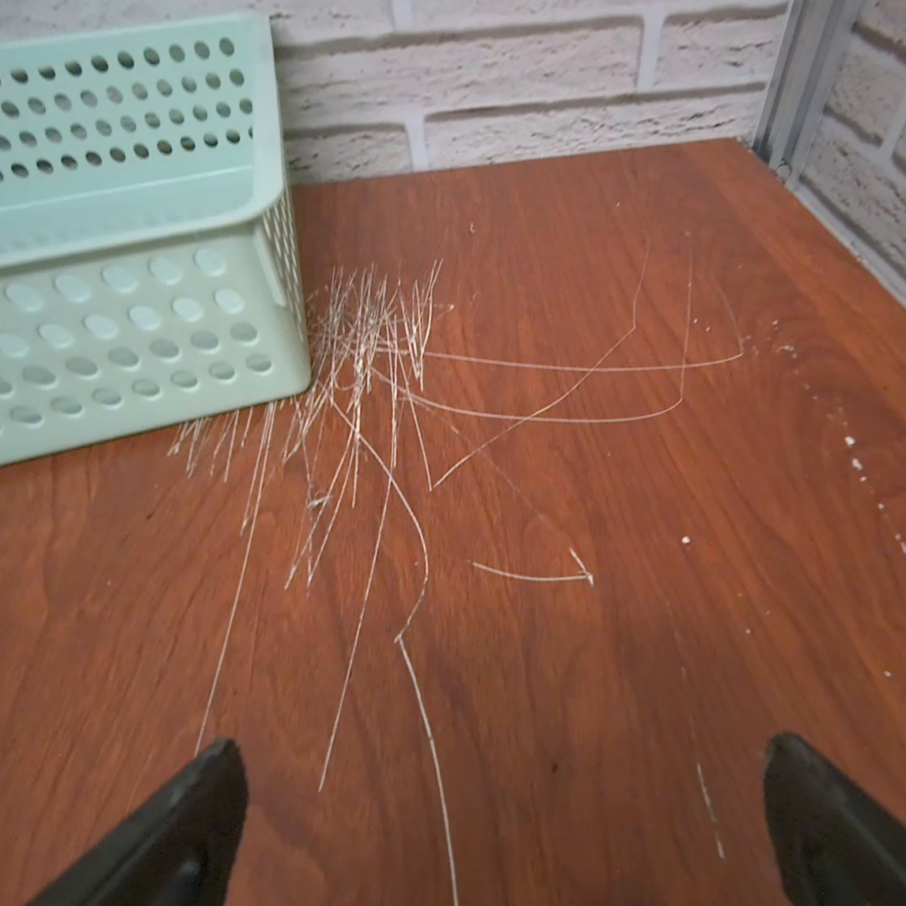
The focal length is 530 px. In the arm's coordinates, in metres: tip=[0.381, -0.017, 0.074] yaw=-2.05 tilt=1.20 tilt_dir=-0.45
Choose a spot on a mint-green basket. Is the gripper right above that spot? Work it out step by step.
Mint-green basket: at (37, 255)
Spot straight below the gripper: (529, 839)
Gap right in the picture ≈ -0.154 m
Gap up in the picture ≈ 0.133 m
Picture right, in the arm's axes = (cos(yaw), sin(yaw)) = (cos(-2.05), sin(-2.05)) = (-0.461, -0.887)
Picture up, in the arm's axes = (-sin(yaw), cos(yaw)) = (0.887, -0.461)
Move = gap right * picture right + gap up * picture up = -0.154 * (-0.461, -0.887) + 0.133 * (0.887, -0.461) = (0.189, 0.075) m
Goal = tip + move = (0.381, -0.017) + (0.189, 0.075) = (0.570, 0.058) m
Distance to move = sqrt(0.189^2 + 0.075^2) = 0.203 m
Lined up (within 0.02 m)? 0.203 >= 0.02, so no
